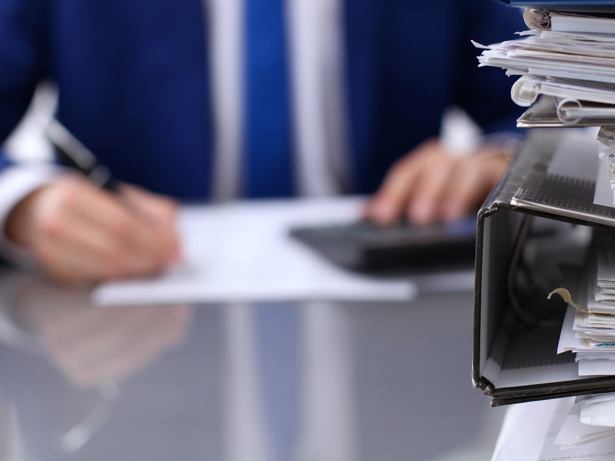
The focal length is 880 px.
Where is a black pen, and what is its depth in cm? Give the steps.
Location: (78, 156)
Edges: (47, 125), (115, 190)
Size in pixels = √((115 − 47)² + (190 − 125)²) = 94 px
Real size ≈ 7.0 cm
Depth = focal length × real size ÷ size in pixels = 880 × 7.0 ÷ 94 = 65.5 cm
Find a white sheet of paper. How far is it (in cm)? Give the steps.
Location: (255, 260)
Edges: (93, 291), (408, 280)
Size in pixels = √((408 − 93)² + (291 − 280)²) = 315 px
Real size ≈ 22.5 cm
Depth = focal length × real size ÷ size in pixels = 880 × 22.5 ÷ 315 = 62.9 cm
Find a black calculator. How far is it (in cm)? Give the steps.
Location: (392, 246)
Edges: (292, 235), (474, 246)
Size in pixels = √((474 − 292)² + (246 − 235)²) = 182 px
Real size ≈ 12.4 cm
Depth = focal length × real size ÷ size in pixels = 880 × 12.4 ÷ 182 = 60.0 cm
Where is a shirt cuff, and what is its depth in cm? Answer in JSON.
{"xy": [7, 201], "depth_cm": 69.7}
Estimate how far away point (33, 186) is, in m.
0.701
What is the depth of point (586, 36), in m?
0.338
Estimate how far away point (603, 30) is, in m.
0.338
